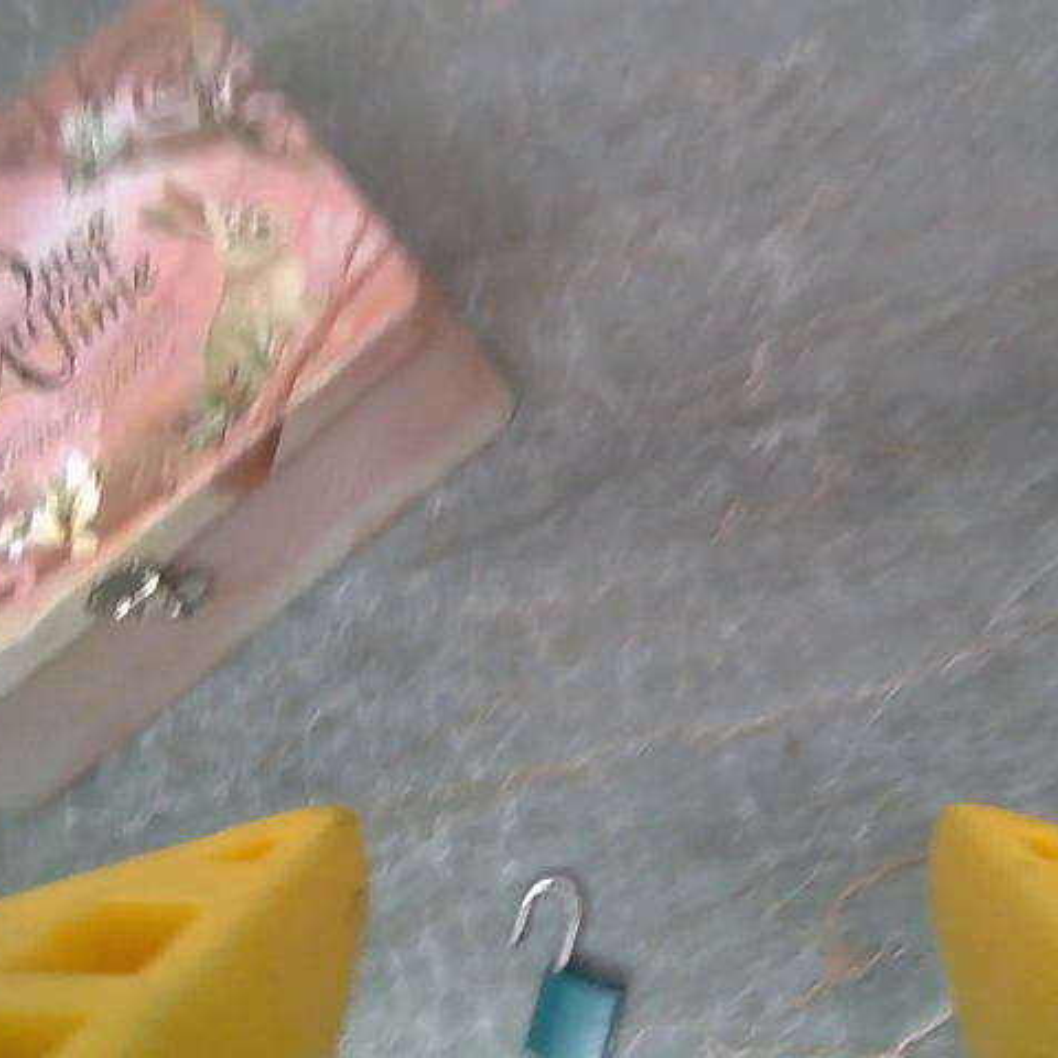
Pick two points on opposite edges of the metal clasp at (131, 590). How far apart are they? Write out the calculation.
Real size ≈ 3.4 cm
Opposite edges: (91, 590), (206, 590)
Size in the image = 206 - 91 = 115 px
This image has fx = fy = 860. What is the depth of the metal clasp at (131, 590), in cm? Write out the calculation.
Distance = focal length × real size / size in the image = 860 × 3.4 / 115 = 25.4 cm
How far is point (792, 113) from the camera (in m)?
0.33
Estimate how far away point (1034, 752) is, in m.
0.25
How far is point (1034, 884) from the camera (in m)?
0.07
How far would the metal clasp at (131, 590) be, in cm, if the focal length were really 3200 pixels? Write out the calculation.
Distance = focal length × real size / size in the image = 3200 × 3.4 / 115 = 94.6 cm
